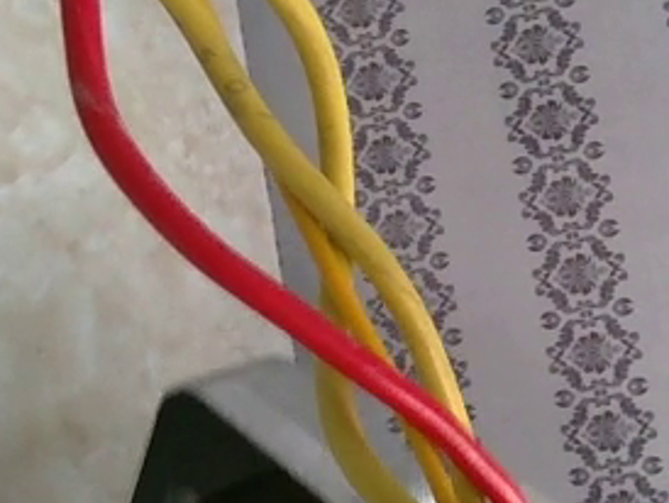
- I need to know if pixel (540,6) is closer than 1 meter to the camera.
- yes
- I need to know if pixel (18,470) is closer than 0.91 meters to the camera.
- yes
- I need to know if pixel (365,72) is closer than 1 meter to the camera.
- yes
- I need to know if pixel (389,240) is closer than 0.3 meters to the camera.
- no
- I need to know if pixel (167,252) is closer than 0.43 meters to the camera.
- no
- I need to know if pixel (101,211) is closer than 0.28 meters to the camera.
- no
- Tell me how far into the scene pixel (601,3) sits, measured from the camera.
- ~0.708 meters
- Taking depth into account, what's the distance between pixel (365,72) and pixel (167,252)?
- ~0.285 meters
